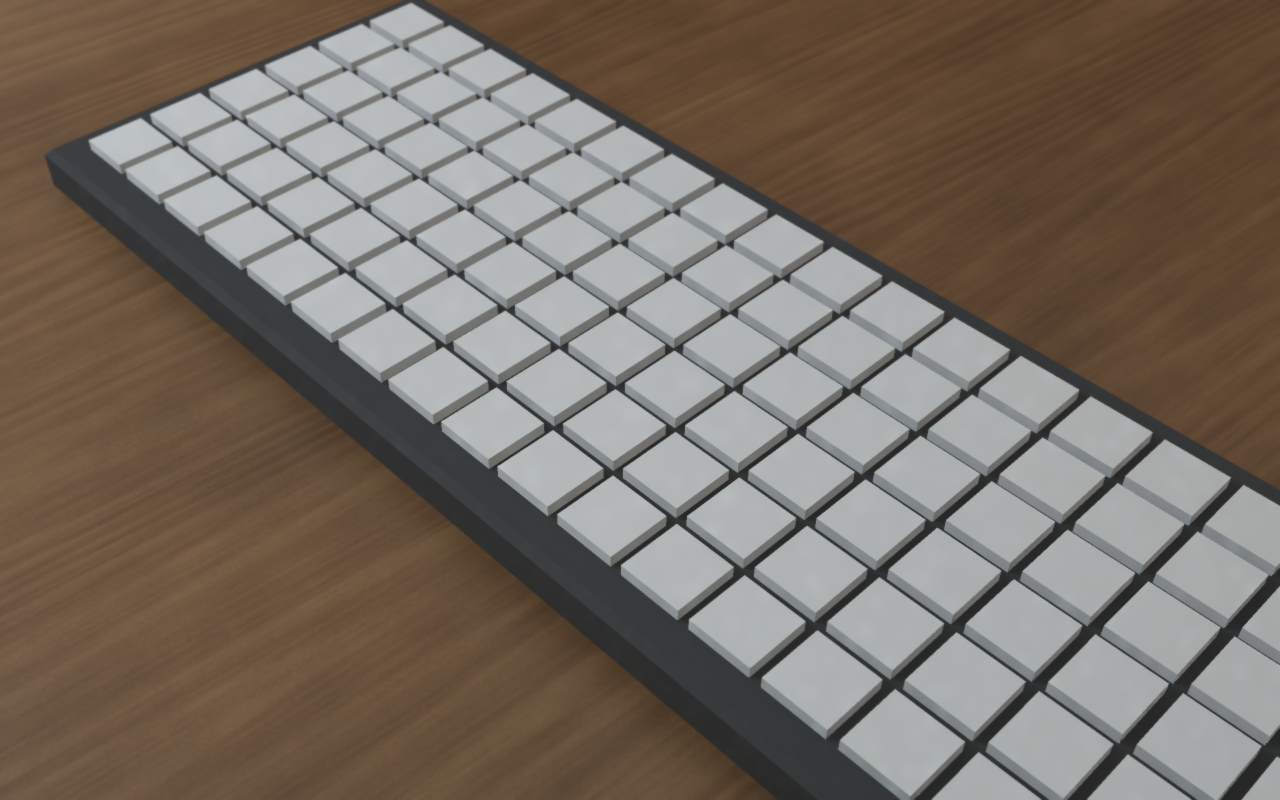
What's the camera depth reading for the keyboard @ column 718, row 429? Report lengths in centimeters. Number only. 32.4
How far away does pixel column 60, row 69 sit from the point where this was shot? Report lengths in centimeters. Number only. 46.1
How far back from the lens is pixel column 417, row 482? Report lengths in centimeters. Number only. 32.6
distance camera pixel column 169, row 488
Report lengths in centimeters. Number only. 33.2
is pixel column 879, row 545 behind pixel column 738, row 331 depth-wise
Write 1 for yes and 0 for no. 0
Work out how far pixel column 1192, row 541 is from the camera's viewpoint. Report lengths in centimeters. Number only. 30.2
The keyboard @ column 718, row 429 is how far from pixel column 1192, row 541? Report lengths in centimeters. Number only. 10.1
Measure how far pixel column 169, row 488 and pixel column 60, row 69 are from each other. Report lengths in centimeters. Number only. 19.3
